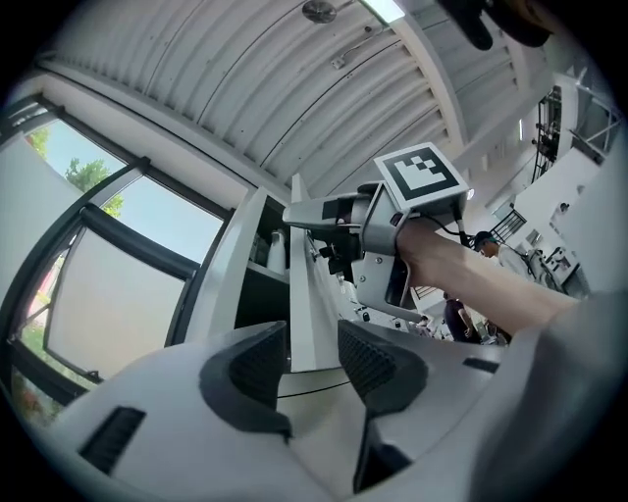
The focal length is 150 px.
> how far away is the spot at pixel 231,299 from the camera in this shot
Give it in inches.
7.0 in
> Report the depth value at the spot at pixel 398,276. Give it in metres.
0.123 m
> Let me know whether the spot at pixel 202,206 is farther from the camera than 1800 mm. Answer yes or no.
no
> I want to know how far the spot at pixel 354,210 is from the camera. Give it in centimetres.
14.0 cm
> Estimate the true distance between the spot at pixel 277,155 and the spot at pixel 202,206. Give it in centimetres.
80.4 cm
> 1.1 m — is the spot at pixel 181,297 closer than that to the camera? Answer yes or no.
yes
